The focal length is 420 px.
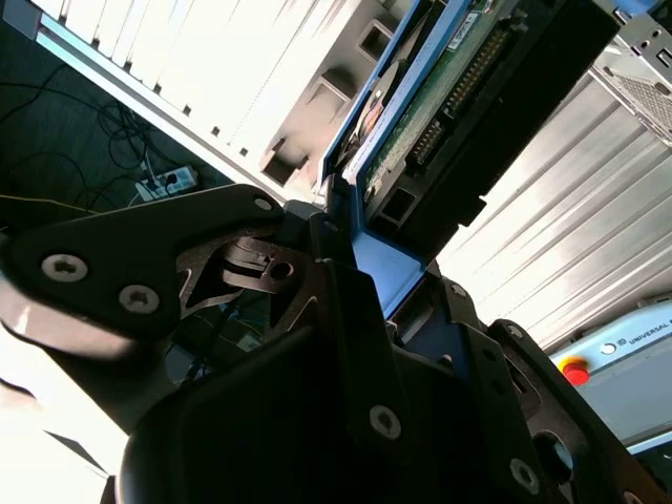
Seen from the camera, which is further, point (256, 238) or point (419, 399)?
point (256, 238)

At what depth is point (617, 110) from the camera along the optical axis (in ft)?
1.36

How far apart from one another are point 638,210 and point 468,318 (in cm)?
46.5

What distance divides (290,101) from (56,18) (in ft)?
0.87

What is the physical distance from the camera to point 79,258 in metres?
0.07

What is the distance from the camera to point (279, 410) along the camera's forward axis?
6.7cm

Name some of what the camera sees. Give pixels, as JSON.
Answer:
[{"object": "disk", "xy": [446, 79]}]

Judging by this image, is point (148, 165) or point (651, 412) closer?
point (651, 412)

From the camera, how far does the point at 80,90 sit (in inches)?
52.43

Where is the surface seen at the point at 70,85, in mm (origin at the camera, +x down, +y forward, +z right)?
(-531, 1328, -852)

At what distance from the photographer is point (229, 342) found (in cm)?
174.4

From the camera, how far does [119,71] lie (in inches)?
18.43

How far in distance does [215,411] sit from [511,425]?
0.06 metres

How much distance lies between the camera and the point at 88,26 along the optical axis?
1.469 feet

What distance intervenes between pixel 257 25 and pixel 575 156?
364mm

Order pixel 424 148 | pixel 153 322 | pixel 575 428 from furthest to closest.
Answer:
pixel 424 148 → pixel 575 428 → pixel 153 322

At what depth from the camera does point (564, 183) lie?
46.0cm

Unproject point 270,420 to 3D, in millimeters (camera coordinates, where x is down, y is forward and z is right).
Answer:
(27, 65, -10)
